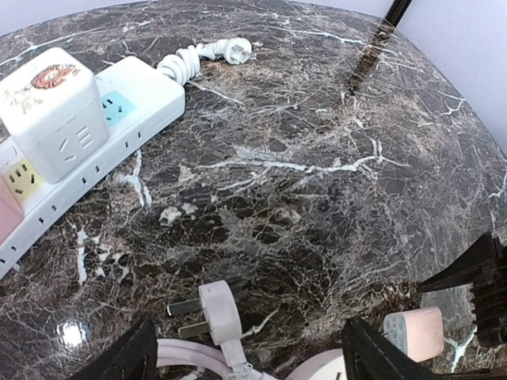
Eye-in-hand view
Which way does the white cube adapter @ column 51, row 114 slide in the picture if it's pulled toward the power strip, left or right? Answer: right
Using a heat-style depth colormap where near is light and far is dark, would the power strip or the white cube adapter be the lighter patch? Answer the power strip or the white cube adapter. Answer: the white cube adapter
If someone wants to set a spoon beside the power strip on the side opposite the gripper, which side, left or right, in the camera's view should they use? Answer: left
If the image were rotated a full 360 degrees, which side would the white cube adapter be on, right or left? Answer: left
